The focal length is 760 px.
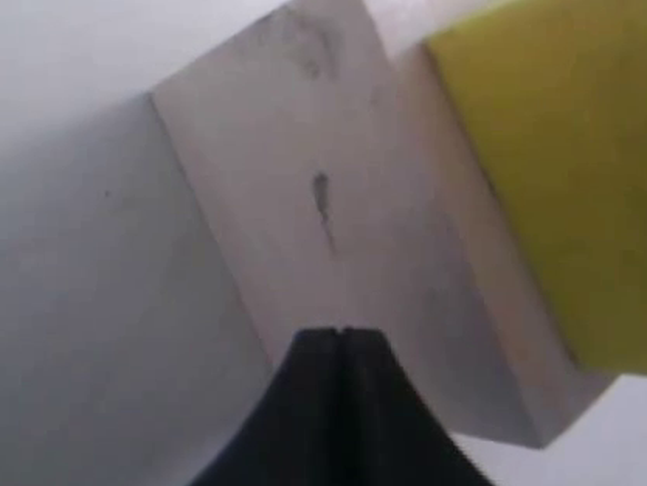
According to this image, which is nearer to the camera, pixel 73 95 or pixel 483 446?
pixel 73 95

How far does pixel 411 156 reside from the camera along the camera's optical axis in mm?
114

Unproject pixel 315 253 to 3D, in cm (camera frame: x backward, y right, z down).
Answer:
(-14.7, -0.1, 0.2)

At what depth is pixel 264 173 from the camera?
148 mm

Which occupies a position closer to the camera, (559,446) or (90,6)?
(90,6)

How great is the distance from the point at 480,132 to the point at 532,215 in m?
0.015

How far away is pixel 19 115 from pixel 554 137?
0.108 m

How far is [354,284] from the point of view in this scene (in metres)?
0.141

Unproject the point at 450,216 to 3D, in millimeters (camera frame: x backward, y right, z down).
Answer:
(-114, 19, -4)

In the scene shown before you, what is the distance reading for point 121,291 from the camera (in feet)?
0.542

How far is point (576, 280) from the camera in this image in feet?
0.376

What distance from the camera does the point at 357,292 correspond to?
142mm

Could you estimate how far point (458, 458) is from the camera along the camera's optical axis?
0.272 feet

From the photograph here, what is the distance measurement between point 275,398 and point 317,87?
5.3 centimetres

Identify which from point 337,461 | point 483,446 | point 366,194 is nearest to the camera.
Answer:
point 337,461

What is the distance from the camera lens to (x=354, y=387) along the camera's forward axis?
0.097 meters

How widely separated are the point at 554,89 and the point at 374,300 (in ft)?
0.177

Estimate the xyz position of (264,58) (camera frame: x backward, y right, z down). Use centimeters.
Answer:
(-13.1, -1.0, -3.2)

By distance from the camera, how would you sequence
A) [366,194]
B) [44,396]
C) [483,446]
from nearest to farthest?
1. [366,194]
2. [44,396]
3. [483,446]

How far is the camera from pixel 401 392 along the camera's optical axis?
9.6 centimetres

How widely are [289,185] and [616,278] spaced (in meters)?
0.061

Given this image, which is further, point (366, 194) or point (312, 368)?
point (366, 194)
